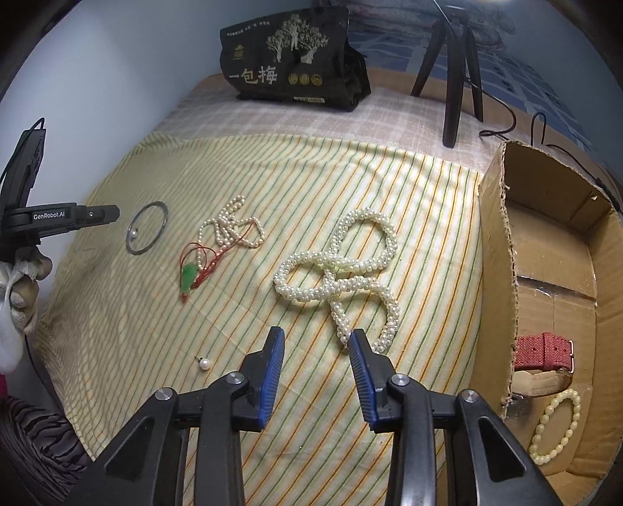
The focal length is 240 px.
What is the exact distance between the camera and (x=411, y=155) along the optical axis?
19.8 cm

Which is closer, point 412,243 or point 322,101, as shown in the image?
point 412,243

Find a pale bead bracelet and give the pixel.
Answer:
[557,428]

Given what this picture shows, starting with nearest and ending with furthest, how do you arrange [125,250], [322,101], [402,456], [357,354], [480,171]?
[402,456] < [357,354] < [480,171] < [125,250] < [322,101]

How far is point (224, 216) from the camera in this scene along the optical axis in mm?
212

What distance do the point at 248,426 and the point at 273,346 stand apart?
0.041 m

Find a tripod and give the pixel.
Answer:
[454,78]

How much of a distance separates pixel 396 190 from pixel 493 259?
0.333 ft

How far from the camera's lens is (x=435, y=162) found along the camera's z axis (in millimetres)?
192

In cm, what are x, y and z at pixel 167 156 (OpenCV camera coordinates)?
(-22.0, -17.3, 28.5)

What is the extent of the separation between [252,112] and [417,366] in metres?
0.369

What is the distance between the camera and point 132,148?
35.2 centimetres

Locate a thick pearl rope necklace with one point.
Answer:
(343,265)

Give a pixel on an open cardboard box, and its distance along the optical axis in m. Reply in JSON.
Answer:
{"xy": [502, 241], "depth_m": 0.101}

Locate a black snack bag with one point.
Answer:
[292, 58]

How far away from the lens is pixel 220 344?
0.164m

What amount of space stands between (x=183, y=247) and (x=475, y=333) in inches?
10.09

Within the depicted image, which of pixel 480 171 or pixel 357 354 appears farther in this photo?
pixel 480 171

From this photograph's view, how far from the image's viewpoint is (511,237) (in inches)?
3.64

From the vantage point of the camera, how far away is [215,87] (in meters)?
0.388

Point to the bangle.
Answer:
(134, 249)

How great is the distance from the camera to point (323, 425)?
130 mm

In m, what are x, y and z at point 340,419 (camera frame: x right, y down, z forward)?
(0.018, 0.093, 0.130)
